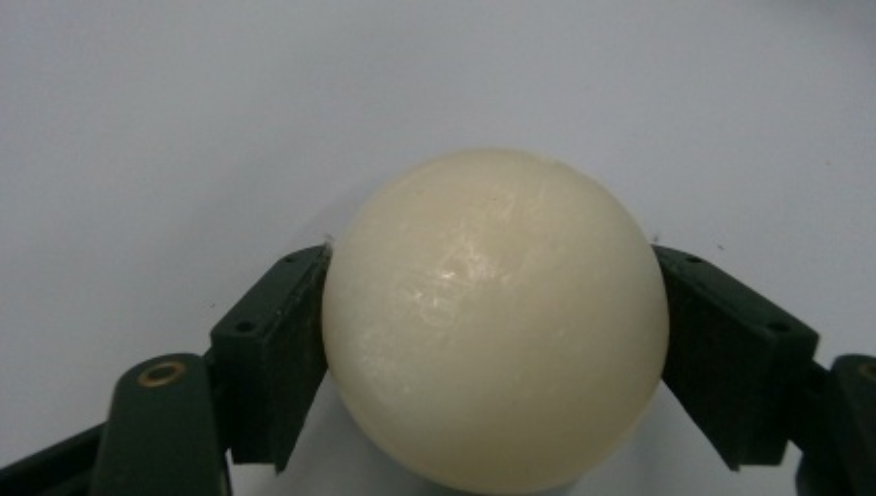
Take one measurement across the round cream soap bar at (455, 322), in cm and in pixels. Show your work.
Real size ~ 6.0 cm
Opposite edges: (323, 322), (666, 322)
Apparent size = 666 - 323 = 343 px
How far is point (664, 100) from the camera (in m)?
0.136
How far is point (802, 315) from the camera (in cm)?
11.4
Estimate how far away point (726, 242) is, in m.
0.121
